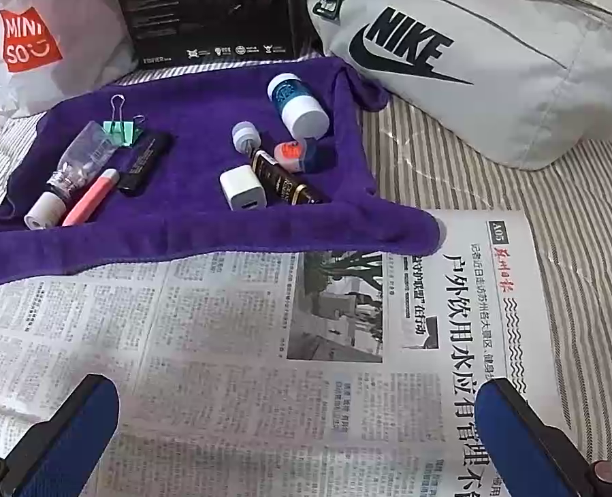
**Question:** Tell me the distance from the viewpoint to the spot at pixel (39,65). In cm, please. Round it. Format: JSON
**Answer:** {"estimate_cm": 40}

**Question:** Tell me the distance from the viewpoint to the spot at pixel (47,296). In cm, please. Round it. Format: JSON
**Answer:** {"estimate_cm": 30}

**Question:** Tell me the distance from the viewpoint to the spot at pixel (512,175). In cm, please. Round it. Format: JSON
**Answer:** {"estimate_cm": 34}

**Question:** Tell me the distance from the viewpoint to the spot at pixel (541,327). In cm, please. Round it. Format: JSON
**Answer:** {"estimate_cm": 25}

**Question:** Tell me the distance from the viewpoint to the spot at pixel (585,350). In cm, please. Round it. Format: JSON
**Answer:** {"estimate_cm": 24}

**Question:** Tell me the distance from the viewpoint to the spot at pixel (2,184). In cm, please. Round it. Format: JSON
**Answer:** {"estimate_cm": 40}

